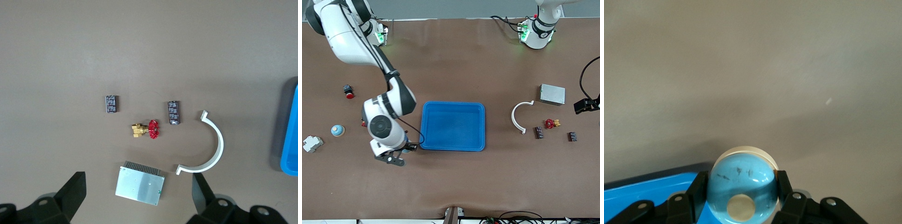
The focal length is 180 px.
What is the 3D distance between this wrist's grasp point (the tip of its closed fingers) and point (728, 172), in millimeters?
36

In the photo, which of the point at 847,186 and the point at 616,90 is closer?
the point at 616,90

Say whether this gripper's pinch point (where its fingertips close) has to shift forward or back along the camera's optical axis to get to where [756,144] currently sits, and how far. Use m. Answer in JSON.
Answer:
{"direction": "forward", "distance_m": 0.105}

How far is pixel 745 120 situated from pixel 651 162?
0.153m

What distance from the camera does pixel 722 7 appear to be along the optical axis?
246 millimetres

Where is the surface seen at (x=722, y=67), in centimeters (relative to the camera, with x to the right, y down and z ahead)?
(-4.5, -6.4, 25.5)

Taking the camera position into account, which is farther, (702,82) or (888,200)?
(888,200)

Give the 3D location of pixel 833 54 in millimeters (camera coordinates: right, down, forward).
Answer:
(113, -83, 256)

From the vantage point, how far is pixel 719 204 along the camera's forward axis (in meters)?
0.129

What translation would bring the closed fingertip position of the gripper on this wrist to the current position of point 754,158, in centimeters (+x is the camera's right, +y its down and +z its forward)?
(1.1, -2.4, -2.3)

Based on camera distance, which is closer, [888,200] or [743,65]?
[743,65]

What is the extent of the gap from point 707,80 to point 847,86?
203 millimetres

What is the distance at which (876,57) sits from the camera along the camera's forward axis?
257 mm

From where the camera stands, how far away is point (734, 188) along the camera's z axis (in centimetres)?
12.7

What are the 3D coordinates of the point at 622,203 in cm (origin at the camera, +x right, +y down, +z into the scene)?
(-19.9, 13.6, 26.9)

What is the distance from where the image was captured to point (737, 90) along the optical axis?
0.259 m

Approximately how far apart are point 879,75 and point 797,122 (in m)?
0.138

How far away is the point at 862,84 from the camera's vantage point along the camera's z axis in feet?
0.857

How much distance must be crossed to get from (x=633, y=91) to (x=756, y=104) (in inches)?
6.96

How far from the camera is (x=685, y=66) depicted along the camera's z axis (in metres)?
0.253

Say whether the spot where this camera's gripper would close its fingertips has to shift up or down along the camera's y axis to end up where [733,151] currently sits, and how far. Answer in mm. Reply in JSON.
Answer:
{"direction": "up", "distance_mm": 27}

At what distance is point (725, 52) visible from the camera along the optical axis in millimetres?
252

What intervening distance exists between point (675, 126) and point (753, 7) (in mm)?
202

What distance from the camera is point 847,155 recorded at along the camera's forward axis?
0.273 metres

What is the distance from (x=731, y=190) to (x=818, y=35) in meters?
0.232
